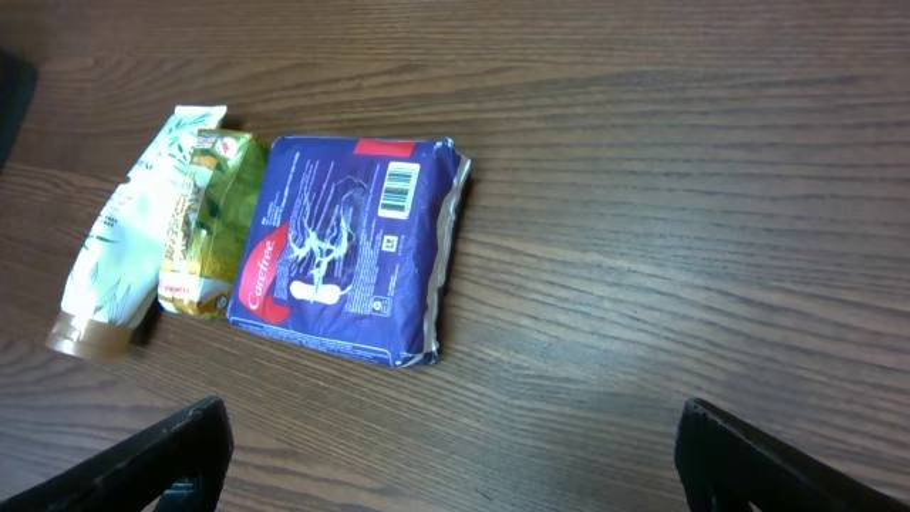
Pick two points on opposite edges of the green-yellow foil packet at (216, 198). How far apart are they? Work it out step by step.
True size: about 12.8 cm
Opposite edges: (186, 314), (235, 131)
Apparent size = sqrt((235 - 186)^2 + (314 - 131)^2) = 189 px
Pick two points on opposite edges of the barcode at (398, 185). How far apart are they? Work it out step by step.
True size: about 3.3 cm
Opposite edges: (392, 217), (404, 162)
Apparent size = sqrt((404 - 392)^2 + (217 - 162)^2) = 56 px
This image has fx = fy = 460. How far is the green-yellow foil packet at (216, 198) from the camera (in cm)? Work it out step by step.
Depth = focal length * true size / apparent size = 460 * 12.8 / 189 = 31.2 cm
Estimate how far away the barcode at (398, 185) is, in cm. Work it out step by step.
Depth = focal length * true size / apparent size = 460 * 3.3 / 56 = 27.1 cm
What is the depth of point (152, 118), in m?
0.42
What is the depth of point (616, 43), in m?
0.30
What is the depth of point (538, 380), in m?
0.27
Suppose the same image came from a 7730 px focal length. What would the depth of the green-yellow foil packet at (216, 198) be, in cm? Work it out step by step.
Depth = focal length * true size / apparent size = 7730 * 12.8 / 189 = 523.5 cm
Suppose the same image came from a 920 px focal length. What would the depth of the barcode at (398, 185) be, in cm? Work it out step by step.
Depth = focal length * true size / apparent size = 920 * 3.3 / 56 = 54.2 cm
